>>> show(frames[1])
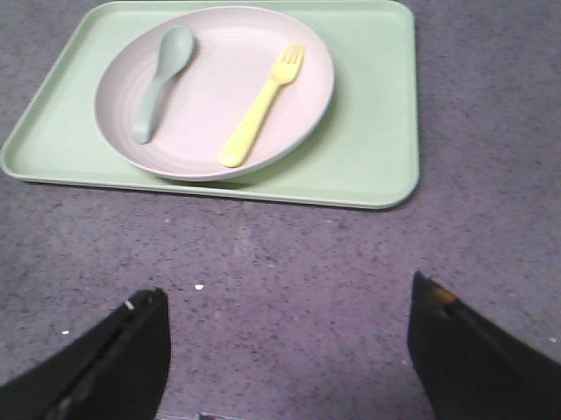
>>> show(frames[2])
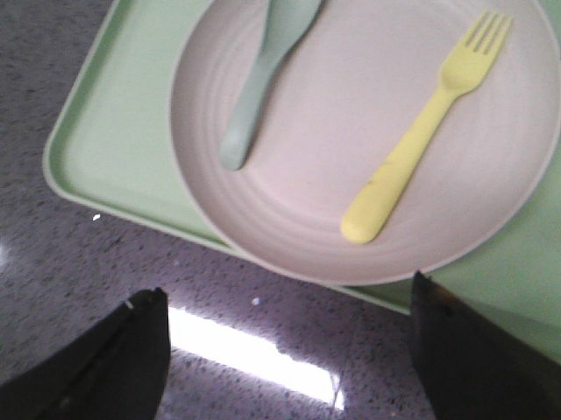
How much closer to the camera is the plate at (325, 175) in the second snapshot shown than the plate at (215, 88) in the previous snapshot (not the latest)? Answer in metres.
0.164 m

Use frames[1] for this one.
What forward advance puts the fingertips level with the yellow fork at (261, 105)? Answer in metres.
0.315 m

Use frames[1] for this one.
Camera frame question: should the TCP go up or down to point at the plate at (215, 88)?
up

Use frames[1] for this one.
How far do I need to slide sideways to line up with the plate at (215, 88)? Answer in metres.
left 0.069 m

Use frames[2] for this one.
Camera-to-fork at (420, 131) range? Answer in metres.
0.263 m

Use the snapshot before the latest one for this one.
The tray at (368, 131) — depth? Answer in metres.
0.383 m

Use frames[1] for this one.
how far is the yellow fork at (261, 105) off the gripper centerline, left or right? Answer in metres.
left 0.021 m

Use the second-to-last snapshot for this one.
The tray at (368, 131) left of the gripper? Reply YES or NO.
NO

